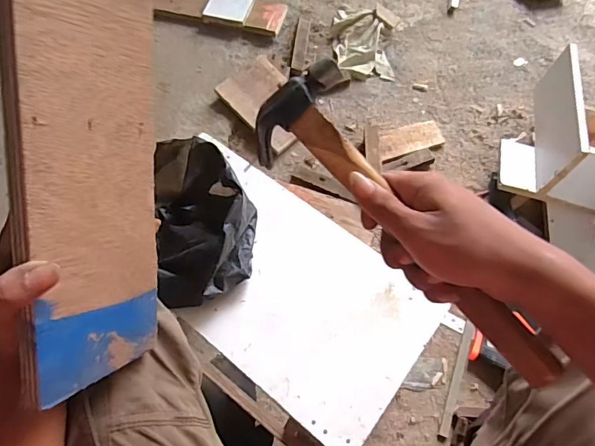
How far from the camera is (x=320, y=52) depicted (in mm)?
1107

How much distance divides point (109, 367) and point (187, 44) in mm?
910

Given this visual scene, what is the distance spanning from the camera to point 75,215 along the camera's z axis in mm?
300

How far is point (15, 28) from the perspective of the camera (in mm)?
251

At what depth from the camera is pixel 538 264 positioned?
265 mm

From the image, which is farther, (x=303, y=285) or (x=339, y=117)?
(x=339, y=117)

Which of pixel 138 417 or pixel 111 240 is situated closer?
pixel 111 240

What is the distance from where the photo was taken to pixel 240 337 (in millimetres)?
542

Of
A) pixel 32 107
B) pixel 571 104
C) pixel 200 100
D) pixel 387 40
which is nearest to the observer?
pixel 32 107

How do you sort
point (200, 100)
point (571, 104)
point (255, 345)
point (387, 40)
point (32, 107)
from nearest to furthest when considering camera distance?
point (32, 107)
point (255, 345)
point (571, 104)
point (200, 100)
point (387, 40)

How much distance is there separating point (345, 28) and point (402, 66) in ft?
0.584

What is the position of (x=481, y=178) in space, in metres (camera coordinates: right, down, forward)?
(0.393, -0.096, 0.958)

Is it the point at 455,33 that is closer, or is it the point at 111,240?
the point at 111,240

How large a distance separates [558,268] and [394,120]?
2.649 feet

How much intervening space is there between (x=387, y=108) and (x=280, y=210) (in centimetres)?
53.1

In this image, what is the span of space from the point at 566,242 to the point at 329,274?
21.39 inches

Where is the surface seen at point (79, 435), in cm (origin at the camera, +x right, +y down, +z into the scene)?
(-16.2, 15.8, 33.9)

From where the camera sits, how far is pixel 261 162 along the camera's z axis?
0.973m

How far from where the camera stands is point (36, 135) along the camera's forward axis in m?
0.267

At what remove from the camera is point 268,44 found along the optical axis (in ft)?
3.544

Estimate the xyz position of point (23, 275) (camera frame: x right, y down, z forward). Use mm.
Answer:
(-160, 31, 267)

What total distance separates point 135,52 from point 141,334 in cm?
21.6

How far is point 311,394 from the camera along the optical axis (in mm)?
516
